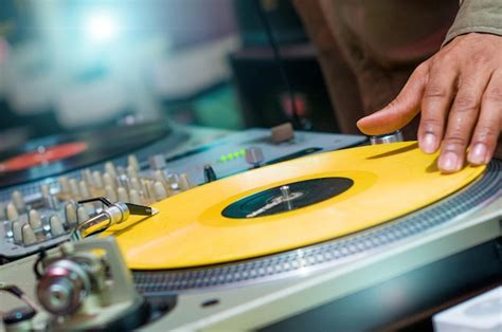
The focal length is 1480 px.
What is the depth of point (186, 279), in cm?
103.7
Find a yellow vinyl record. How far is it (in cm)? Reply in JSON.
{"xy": [288, 205], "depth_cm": 113.9}
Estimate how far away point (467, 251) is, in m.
1.042
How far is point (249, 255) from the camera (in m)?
1.032
